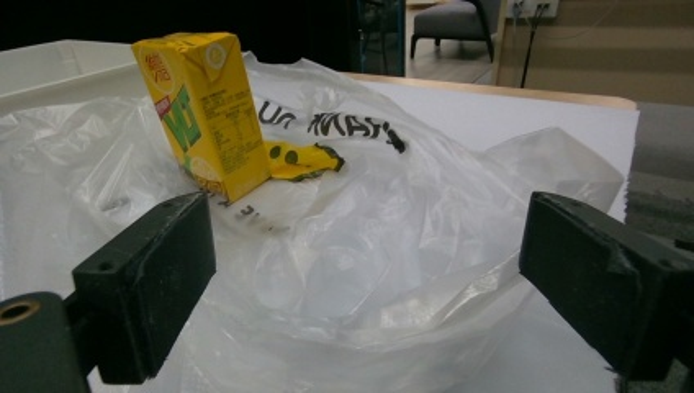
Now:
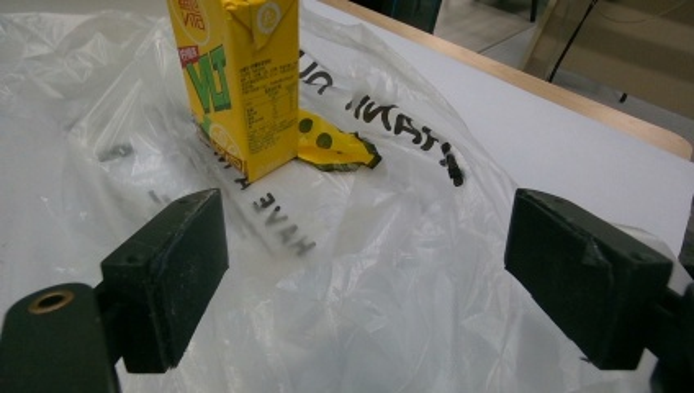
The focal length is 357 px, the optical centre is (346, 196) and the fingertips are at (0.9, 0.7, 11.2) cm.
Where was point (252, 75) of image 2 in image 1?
[212, 103]
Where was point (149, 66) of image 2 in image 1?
[137, 131]
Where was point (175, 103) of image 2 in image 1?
[162, 157]
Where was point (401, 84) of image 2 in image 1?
[341, 92]
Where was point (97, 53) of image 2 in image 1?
[93, 129]
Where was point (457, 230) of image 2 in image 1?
[412, 189]
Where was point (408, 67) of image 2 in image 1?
[344, 79]
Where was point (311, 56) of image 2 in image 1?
[275, 102]
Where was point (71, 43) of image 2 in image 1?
[71, 124]
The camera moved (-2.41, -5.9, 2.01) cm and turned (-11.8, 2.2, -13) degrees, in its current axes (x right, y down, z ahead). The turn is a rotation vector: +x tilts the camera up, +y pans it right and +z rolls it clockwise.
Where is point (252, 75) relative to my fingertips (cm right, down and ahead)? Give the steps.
Same point in image 1: (212, 103)
Lens distortion: small
Corrected for the turn = (212, 103) rotated by (11.8, -2.2, 13) degrees = (219, -16)
Parallax in y = -16 - 75 = -91 px
Pixels from centre = -16 - 196 = -212 px
Depth = (focal length * move down - pixels from centre * move ahead) / parallax = (357 * (-5.9) - (-212) * 2.01) / (-91) = (-2106.3 - (-426.12)) / (-91) = -1680.18 / (-91) = 18.5 cm
Right of the camera = (x - centre x) * depth / focal length = (252 - 346) * 18.5 / 357 = -4.9 cm
Down from the camera = (y - centre y) * depth / focal length = (75 - 196) * 18.5 / 357 = -6.3 cm
From the fingertips = (right, down, depth) - fingertips = (-4.9, -6.3, 18.5) - (0.9, 0.7, 11.2) = (-5.8, -7.0, 7.3) cm
Is that point where the fingertips would close? no
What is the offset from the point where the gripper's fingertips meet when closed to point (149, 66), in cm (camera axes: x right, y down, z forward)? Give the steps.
Same point in image 1: (137, 131)
Lens distortion: small
Corrected for the turn = (137, 131) rotated by (11.8, -2.2, 13) degrees = (132, -4)
Parallax in y = -4 - 66 = -70 px
Pixels from centre = -4 - 196 = -200 px
Depth = (focal length * move down - pixels from centre * move ahead) / parallax = (357 * (-5.9) - (-200) * 2.01) / (-70) = (-2106.3 - (-402)) / (-70) = -1704.3 / (-70) = 24.3 cm
Right of the camera: about -13.5 cm
Down from the camera: about -9.0 cm
From the fingertips = (right, down, depth) - fingertips = (-13.5, -9.0, 24.3) - (0.9, 0.7, 11.2) = (-14.4, -9.7, 13.1) cm
Is that point where the fingertips would close? no
